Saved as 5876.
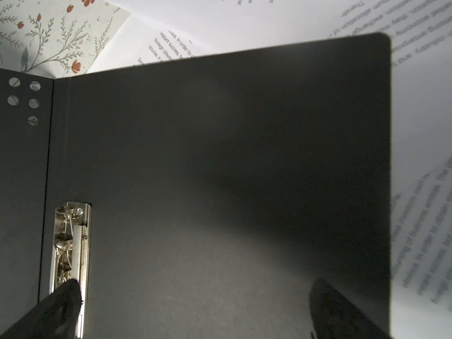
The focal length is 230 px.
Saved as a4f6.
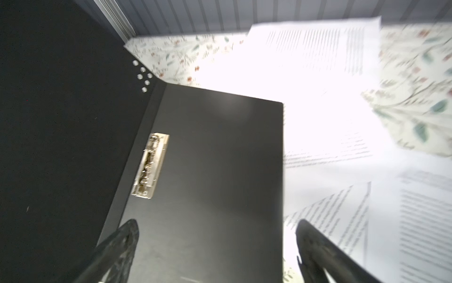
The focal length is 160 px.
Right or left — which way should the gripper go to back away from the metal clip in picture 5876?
Right.
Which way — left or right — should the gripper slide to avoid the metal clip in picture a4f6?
Right.
